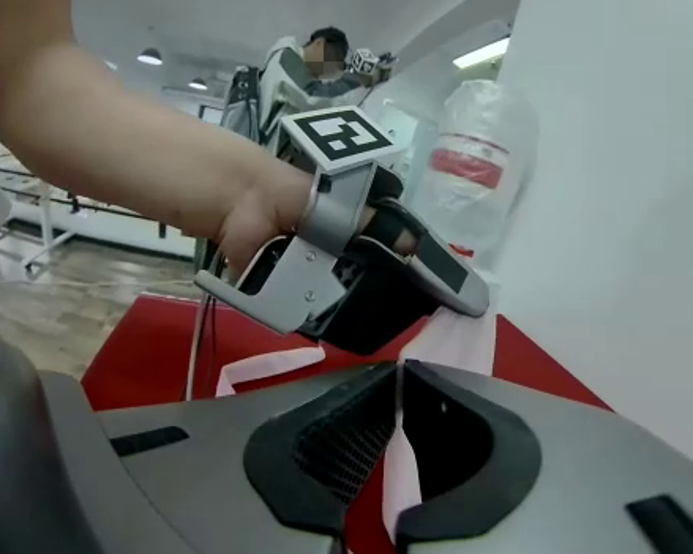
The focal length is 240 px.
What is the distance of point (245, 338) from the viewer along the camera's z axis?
330 mm

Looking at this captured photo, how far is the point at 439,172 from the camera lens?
482mm

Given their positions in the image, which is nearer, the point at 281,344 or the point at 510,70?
the point at 281,344

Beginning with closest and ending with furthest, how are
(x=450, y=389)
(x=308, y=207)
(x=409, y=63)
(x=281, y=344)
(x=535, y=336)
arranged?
(x=450, y=389) < (x=308, y=207) < (x=281, y=344) < (x=535, y=336) < (x=409, y=63)

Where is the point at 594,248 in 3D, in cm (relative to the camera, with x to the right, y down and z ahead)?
(51.1, -4.5, 33.2)

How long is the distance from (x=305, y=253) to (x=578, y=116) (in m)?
0.73

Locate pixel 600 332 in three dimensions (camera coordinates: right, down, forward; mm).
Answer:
(492, 131, 309)

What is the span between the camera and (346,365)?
12.92 inches

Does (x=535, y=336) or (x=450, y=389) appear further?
(x=535, y=336)

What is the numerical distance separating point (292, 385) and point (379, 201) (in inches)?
4.19

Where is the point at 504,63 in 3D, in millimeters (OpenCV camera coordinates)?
(548, -788, 545)

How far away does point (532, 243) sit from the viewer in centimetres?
48.4

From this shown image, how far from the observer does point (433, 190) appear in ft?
1.65

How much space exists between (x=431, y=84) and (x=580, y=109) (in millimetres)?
3635

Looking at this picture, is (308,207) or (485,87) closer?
(308,207)

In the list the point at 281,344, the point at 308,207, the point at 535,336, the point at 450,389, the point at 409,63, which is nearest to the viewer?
the point at 450,389

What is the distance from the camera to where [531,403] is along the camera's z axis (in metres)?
0.06

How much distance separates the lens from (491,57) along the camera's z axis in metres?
1.77

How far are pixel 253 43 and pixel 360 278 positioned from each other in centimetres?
559.7

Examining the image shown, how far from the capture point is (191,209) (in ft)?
0.39

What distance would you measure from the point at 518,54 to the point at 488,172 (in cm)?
62.9

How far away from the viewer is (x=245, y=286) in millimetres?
121

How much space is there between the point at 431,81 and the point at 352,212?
4150mm
